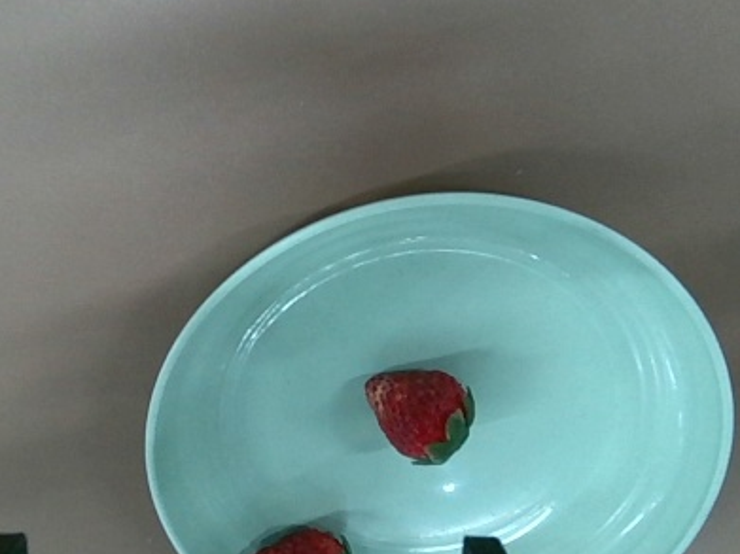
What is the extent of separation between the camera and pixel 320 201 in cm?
23.9

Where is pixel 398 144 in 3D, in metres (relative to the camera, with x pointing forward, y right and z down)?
(0.233, 0.008, -0.042)

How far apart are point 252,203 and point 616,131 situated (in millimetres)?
117

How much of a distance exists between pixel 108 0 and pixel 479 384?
0.18 m

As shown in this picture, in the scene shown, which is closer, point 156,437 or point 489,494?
point 156,437

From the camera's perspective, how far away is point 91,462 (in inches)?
10.83

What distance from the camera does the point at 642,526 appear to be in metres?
0.28

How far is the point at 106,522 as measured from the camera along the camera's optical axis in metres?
0.29

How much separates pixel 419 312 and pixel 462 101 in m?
0.07

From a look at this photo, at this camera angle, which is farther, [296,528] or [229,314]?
[296,528]

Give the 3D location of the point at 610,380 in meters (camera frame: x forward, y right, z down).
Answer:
(0.268, 0.084, 0.037)

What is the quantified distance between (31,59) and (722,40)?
208mm

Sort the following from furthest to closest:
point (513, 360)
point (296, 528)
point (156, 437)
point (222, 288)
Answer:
point (296, 528), point (513, 360), point (156, 437), point (222, 288)

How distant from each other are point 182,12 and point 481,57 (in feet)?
0.30

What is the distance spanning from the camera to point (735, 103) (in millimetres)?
236

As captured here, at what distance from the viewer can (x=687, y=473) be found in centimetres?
26.6

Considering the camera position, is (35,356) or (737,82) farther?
(35,356)

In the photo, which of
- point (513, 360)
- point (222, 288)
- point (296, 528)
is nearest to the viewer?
point (222, 288)

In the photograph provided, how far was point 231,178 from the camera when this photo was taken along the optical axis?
23.4 cm

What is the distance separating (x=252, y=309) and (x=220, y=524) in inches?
3.56

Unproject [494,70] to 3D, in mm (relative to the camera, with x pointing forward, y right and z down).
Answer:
(226, 37, -62)

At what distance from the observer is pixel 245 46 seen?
217 millimetres

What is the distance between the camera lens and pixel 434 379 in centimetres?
25.0
